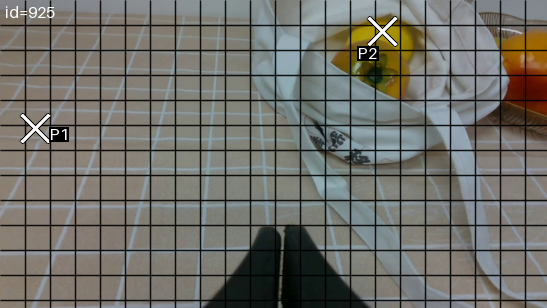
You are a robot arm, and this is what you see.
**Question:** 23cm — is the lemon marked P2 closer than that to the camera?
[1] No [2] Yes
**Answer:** 1

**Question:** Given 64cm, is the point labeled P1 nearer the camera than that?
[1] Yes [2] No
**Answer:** 1

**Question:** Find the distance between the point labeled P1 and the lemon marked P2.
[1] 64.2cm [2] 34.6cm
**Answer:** 2

